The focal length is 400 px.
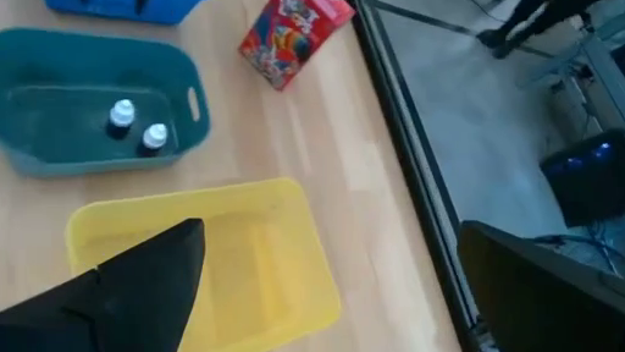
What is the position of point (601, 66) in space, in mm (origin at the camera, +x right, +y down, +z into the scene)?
(1864, -707, 2601)

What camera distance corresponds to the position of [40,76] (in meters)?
0.317

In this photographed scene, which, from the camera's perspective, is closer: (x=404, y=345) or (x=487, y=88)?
(x=404, y=345)

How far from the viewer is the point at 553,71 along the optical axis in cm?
296.2

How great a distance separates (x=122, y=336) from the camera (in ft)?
0.216

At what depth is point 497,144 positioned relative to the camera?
2.461m

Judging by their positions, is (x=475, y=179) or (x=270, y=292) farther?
(x=475, y=179)

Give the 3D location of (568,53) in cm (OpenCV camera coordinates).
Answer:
(180.3, -86.7, 283.3)

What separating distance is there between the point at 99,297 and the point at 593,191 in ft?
9.711

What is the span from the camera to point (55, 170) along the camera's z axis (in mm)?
288

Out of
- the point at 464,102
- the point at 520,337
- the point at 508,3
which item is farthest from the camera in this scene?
the point at 508,3

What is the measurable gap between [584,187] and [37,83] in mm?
2896

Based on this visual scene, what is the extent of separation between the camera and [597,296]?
0.066 meters

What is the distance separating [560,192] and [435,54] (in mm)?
1206

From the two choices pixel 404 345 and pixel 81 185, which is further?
pixel 404 345

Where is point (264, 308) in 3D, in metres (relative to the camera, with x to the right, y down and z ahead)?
(-0.044, 0.120, 0.360)

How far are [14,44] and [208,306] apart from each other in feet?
0.826

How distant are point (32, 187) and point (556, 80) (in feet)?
12.059

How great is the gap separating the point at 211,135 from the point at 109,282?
1.134 feet

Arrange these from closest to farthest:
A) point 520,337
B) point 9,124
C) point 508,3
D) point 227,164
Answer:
1. point 520,337
2. point 9,124
3. point 227,164
4. point 508,3

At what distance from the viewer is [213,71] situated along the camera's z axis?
0.433 m

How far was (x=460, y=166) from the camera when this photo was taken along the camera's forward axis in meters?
2.154

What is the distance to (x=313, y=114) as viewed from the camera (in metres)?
0.493
